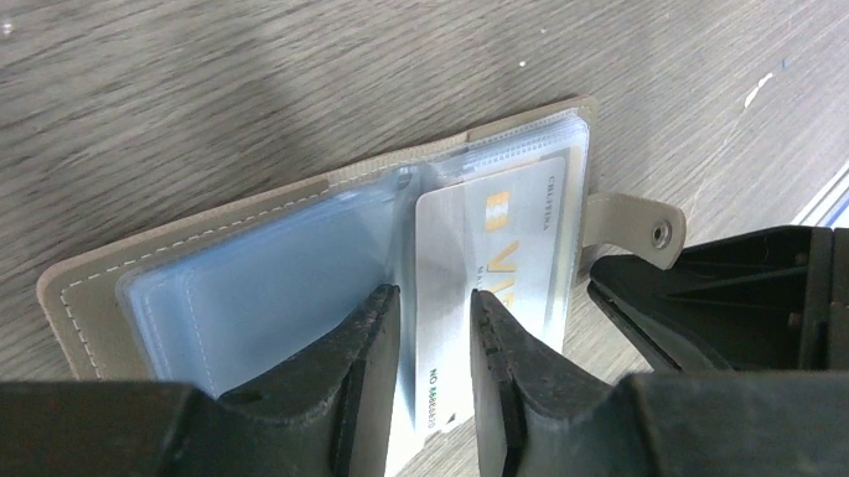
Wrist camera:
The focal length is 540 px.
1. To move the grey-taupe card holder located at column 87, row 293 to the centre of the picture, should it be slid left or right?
right
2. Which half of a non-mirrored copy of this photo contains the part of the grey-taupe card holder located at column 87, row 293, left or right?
left
